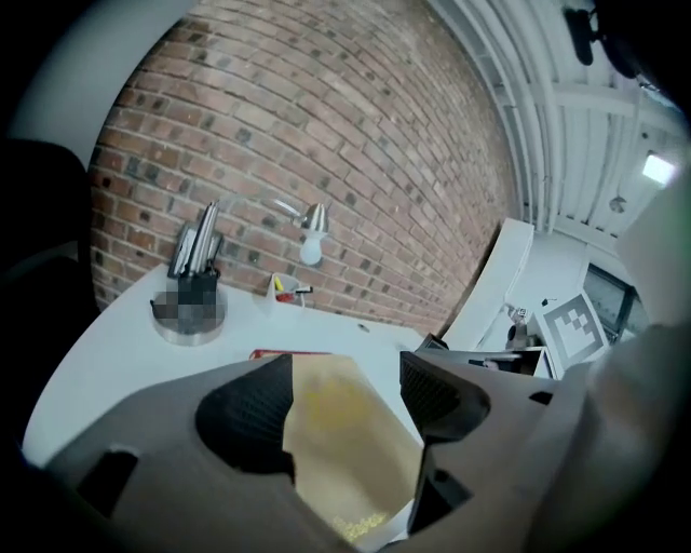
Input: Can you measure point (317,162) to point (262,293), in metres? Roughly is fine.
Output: 0.43 metres
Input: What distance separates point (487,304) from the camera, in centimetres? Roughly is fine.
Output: 103 centimetres
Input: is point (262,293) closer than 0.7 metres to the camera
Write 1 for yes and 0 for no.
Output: 1
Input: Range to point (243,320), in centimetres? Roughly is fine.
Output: 35 centimetres
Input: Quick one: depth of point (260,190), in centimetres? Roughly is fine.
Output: 38 centimetres
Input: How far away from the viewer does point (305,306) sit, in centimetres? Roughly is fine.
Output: 58 centimetres
